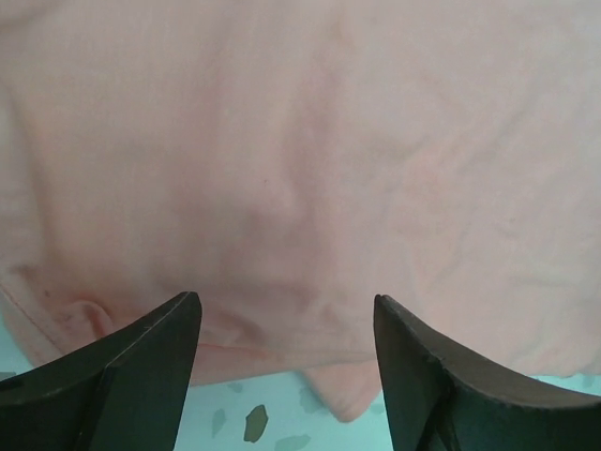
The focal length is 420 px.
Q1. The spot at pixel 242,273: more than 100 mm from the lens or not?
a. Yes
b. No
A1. a

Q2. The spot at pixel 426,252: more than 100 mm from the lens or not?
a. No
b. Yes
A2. b

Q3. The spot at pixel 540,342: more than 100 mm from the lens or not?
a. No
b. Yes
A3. b

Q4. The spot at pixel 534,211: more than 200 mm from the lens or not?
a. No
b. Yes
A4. b

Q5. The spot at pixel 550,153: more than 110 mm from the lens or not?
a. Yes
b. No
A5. a

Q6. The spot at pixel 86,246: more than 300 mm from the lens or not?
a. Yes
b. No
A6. b

